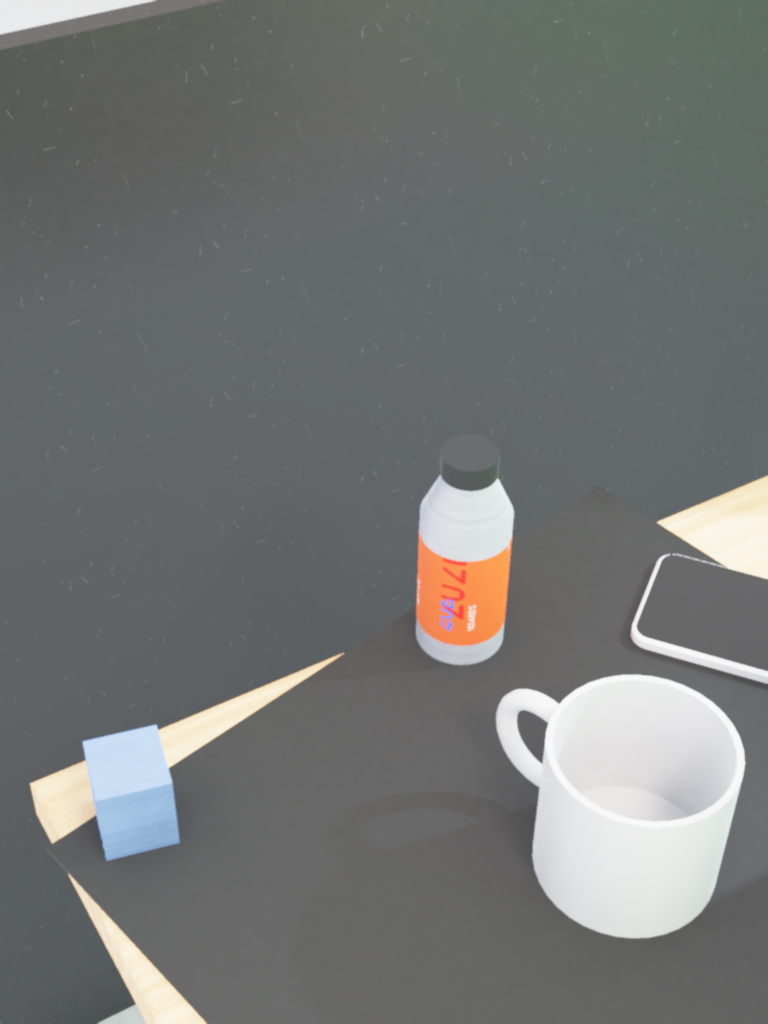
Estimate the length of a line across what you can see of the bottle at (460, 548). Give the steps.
Actual size ≈ 4.7 cm
Opposite edges: (419, 547), (510, 551)
Size in pixels = √((510 − 419)² + (551 − 547)²) = 91 px
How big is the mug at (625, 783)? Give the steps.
Actual size ≈ 12.0 cm
Opposite edges: (611, 677), (646, 936)
Size in pixels = √((646 − 611)² + (936 − 677)²) = 261 px
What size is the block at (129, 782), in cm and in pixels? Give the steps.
Actual size ≈ 5.8 cm
Opposite edges: (119, 733), (145, 850)
Size in pixels = √((145 − 119)² + (850 − 733)²) = 120 px
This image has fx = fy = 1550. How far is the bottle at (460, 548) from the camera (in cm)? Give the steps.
Depth = focal length × actual size ÷ size in pixels = 1550 × 4.7 ÷ 91 = 80.1 cm
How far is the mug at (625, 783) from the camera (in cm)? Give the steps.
Depth = focal length × actual size ÷ size in pixels = 1550 × 12.0 ÷ 261 = 71.3 cm
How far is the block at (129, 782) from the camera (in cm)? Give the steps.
Depth = focal length × actual size ÷ size in pixels = 1550 × 5.8 ÷ 120 = 74.9 cm
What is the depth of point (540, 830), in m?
0.73
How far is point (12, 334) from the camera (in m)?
0.99
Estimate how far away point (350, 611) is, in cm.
132.5
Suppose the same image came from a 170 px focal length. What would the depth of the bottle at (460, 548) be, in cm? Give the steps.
Depth = focal length × actual size ÷ size in pixels = 170 × 4.7 ÷ 91 = 8.8 cm
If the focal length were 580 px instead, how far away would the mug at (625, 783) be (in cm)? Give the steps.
Depth = focal length × actual size ÷ size in pixels = 580 × 12.0 ÷ 261 = 26.7 cm
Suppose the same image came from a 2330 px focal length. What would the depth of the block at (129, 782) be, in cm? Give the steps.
Depth = focal length × actual size ÷ size in pixels = 2330 × 5.8 ÷ 120 = 112.6 cm
